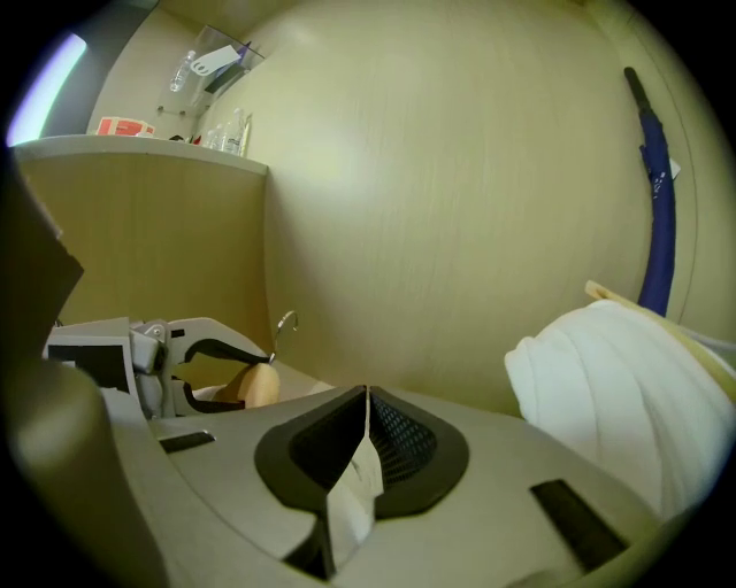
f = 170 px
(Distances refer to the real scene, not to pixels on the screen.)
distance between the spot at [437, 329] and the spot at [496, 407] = 251 millimeters
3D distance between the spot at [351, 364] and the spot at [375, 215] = 333 millimeters
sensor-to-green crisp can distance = green crisp can not visible
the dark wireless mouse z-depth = can't see any dark wireless mouse
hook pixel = [285, 323]
